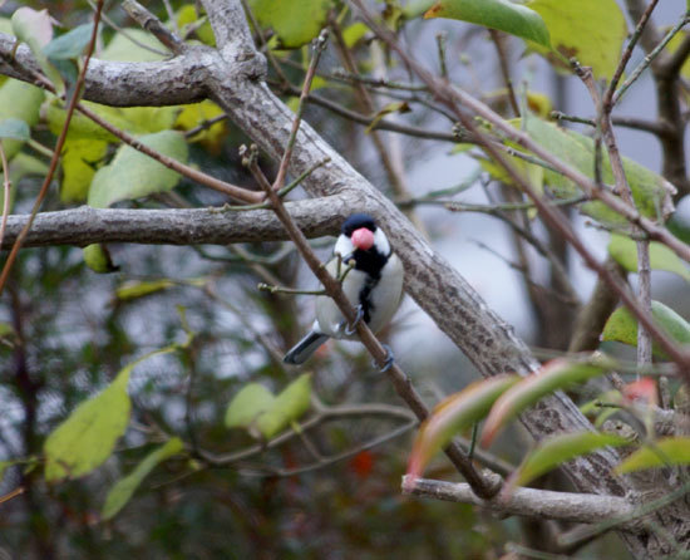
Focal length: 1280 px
1. Planning a pinch grasp on the small bird: how wide is it in mm?
51
2. Depth check: which is nearer the camera, the green leaf near (x=585, y=163) or the small bird?
green leaf
